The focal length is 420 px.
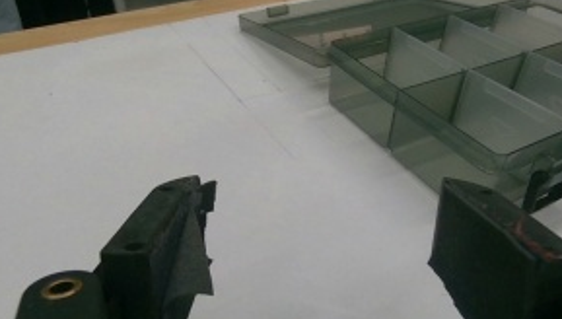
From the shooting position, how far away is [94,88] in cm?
29.9

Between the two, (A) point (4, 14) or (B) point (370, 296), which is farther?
(A) point (4, 14)

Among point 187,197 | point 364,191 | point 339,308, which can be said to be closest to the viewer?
point 187,197

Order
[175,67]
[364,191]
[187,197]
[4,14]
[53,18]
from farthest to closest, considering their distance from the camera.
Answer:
[53,18] > [4,14] > [175,67] > [364,191] > [187,197]

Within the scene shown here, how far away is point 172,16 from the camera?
1.491 feet

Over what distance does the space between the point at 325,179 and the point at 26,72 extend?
0.245 meters

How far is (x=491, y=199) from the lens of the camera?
0.087 meters

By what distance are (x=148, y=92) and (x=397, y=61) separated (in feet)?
0.554

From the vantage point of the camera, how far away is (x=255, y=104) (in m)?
0.284

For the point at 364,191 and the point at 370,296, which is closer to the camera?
the point at 370,296

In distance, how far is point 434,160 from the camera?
0.210 meters

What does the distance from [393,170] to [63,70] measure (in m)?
0.252

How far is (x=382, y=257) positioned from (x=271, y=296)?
0.053 meters

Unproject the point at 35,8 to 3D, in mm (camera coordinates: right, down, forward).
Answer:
(-796, -488, 1395)

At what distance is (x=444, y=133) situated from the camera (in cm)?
19.3

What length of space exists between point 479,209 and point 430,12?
373 millimetres

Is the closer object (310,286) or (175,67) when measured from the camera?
(310,286)

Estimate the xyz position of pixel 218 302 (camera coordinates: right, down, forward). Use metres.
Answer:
(-0.025, 0.058, 0.166)

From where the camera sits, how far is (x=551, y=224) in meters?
0.201

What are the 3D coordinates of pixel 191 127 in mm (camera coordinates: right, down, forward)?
(-55, -19, 262)

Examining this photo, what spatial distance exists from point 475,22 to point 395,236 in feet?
0.640

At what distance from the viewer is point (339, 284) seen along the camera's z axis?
0.569 feet

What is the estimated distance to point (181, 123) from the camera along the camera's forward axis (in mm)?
265
